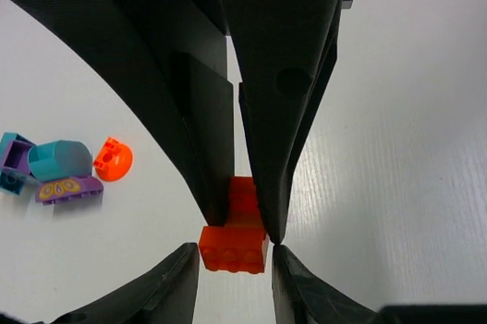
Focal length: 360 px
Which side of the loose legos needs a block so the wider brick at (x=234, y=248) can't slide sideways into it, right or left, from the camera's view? right
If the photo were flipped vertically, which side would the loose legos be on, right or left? left
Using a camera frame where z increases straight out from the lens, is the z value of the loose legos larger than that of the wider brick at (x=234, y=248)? yes
